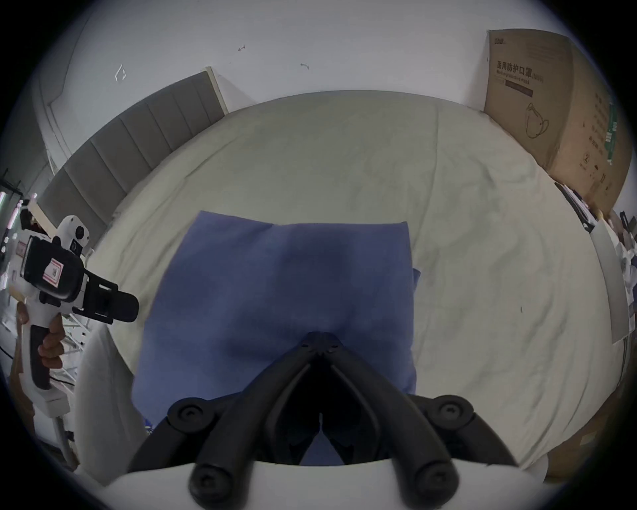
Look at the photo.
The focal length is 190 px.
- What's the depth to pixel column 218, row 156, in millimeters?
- Looks like 382 mm.
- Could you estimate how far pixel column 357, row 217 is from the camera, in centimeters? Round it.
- The camera is 19 cm from pixel column 357, row 217.
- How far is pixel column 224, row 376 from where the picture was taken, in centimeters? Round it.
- The depth is 12 cm.
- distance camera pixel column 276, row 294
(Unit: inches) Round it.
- Looks like 6 in.
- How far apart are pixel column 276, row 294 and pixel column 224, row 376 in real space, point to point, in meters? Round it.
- Close to 0.08 m.
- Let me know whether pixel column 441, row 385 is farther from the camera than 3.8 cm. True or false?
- true
